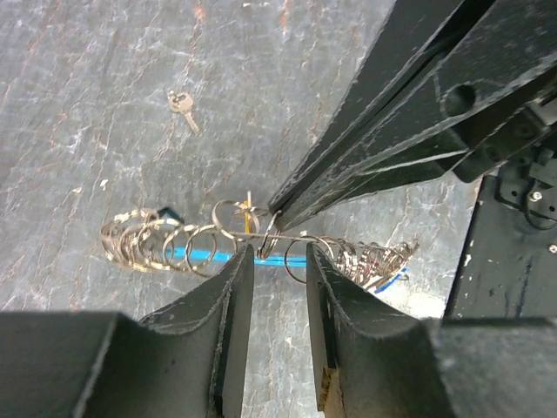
Camera-to-point column 289, row 261 range (millimetres)? Answer in JSON. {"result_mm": 320}
I need to know: is point column 169, row 124 over 600 mm from the camera? Answer in JSON. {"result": false}
Let me know the depth of point column 328, row 80. (Unit: millimetres) Answer in JSON. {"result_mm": 382}
Depth-wise, which is further back, point column 156, row 322 or point column 204, row 52? Answer in JSON. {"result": "point column 204, row 52"}
how much behind point column 457, row 305 is point column 234, row 30
(Unit: millimetres) Answer in JSON. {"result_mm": 76}
Tell me how far it is between point column 328, row 80 and point column 156, row 322. (Unit: millimetres) Answer in JSON. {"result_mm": 362}
